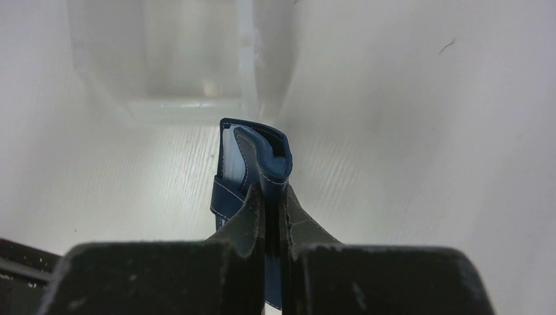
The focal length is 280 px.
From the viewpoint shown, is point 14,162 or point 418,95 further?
point 14,162

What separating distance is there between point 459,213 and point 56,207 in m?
0.404

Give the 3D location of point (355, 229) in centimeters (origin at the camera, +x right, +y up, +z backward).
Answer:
(7.7, -7.0, -27.9)

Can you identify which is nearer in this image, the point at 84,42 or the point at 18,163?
the point at 84,42

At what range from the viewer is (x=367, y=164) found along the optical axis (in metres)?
0.269

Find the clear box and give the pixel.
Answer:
[190,59]

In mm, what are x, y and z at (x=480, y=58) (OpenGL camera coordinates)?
(182, 89, -250)

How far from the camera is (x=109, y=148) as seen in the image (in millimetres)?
277

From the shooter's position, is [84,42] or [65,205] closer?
[84,42]

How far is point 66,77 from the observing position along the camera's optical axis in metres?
0.268

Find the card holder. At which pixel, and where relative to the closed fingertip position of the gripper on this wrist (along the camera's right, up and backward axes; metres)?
[259,147], offset (-0.007, 0.022, 0.015)

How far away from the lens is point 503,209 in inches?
10.63

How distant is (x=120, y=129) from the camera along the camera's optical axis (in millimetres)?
274

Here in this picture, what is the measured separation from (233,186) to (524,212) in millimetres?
286

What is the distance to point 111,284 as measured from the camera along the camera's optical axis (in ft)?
0.103

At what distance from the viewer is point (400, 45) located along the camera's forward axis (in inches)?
9.89

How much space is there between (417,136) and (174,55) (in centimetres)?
23.8

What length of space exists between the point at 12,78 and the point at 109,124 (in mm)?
101

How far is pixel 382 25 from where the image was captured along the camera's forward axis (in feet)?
0.818
